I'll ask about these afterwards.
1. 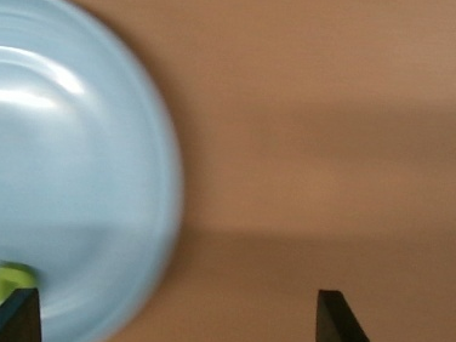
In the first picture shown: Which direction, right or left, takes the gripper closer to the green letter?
Left
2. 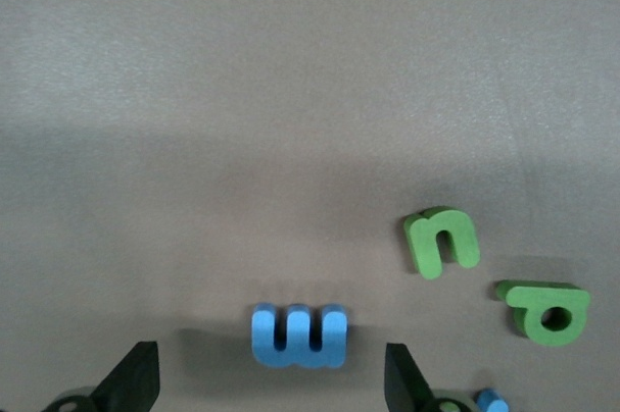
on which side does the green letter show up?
Right
